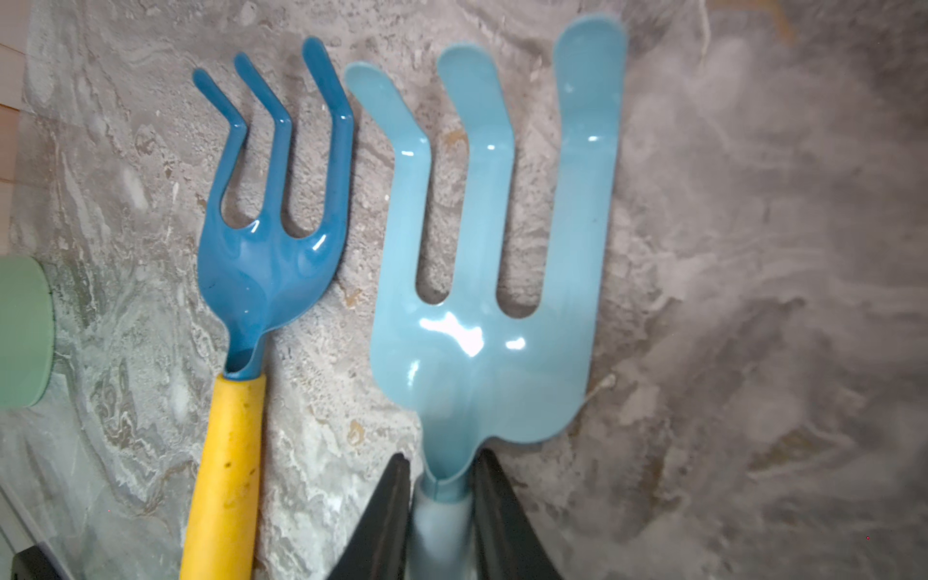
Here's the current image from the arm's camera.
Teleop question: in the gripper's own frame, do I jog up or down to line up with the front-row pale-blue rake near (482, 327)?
The gripper should go up.
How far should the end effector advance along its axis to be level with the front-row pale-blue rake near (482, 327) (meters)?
0.016 meters in the pointing direction.
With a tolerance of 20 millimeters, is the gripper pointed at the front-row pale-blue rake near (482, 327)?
no
